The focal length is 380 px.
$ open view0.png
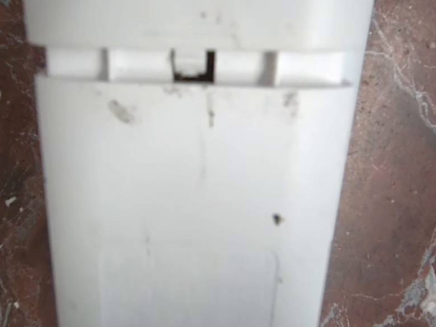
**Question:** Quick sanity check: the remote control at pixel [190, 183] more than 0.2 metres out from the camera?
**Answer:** No.

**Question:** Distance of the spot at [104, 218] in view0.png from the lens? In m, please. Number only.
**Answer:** 0.064

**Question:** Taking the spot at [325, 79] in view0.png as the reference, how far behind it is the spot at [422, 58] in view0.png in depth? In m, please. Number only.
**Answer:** 0.115

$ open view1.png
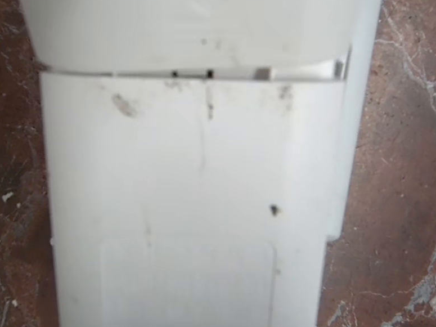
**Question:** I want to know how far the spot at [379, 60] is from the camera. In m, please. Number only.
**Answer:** 0.167

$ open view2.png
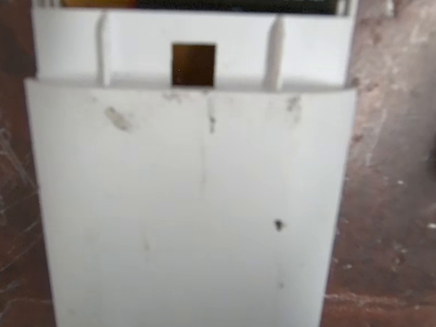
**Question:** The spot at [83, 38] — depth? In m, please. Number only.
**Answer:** 0.056

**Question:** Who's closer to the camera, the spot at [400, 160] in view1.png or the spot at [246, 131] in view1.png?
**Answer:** spot at [246, 131] in view1.png

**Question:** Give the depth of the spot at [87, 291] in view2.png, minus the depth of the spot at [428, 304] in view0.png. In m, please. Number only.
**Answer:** -0.128

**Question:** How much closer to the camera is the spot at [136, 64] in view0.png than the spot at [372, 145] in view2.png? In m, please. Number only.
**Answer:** 0.030

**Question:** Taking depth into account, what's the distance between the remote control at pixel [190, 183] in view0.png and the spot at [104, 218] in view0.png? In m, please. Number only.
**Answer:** 0.016

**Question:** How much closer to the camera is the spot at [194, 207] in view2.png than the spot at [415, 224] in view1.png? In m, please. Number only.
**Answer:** 0.119

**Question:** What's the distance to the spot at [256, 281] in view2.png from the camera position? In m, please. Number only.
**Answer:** 0.070

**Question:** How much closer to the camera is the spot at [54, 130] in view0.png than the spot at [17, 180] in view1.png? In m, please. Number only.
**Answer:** 0.092

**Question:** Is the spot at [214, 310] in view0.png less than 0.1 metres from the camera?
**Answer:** Yes.

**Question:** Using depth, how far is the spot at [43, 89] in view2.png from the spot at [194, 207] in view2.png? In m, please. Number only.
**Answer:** 0.030

